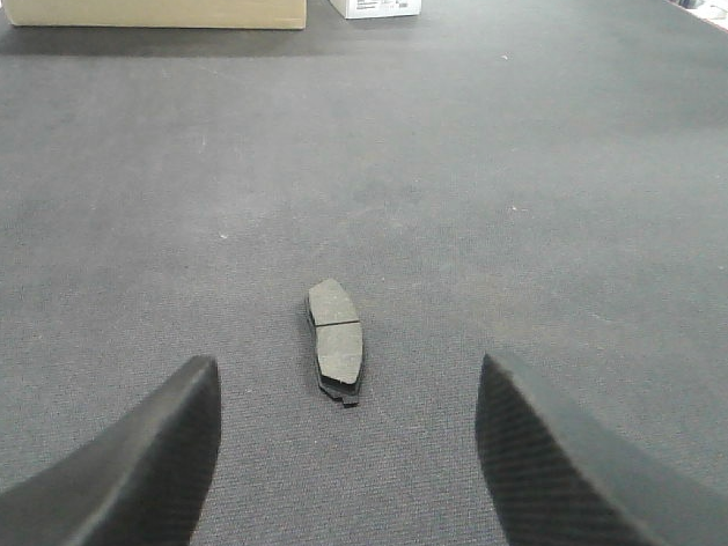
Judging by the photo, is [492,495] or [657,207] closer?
[492,495]

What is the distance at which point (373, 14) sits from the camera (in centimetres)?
98.4

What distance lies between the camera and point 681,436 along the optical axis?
37.4 cm

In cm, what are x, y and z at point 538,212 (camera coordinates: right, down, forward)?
(16.9, -5.9, 55.7)

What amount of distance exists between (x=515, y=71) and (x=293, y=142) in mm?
390

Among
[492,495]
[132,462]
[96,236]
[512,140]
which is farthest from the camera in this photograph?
[512,140]

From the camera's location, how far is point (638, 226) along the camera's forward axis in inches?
21.57

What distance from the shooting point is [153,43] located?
84.6 centimetres

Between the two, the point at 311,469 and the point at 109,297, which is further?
the point at 109,297

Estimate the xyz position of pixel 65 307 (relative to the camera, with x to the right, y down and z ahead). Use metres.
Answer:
(-0.223, 0.025, 0.428)

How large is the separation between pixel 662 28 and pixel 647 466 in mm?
1157

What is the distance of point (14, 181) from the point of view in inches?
21.75

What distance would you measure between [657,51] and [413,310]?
29.89 inches

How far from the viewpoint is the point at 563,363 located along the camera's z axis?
41.3 centimetres

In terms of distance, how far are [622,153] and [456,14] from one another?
1.707ft

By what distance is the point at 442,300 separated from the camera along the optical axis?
455mm

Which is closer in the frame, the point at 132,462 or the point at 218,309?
the point at 132,462

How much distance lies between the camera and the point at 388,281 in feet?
1.538

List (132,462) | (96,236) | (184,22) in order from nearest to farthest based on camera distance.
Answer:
(132,462) → (96,236) → (184,22)

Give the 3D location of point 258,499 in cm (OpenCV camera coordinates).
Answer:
(-5.9, 12.7, 32.8)

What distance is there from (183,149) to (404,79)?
0.340 meters

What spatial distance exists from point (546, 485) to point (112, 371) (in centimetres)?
35.7

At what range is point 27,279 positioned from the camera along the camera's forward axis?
1.474 feet
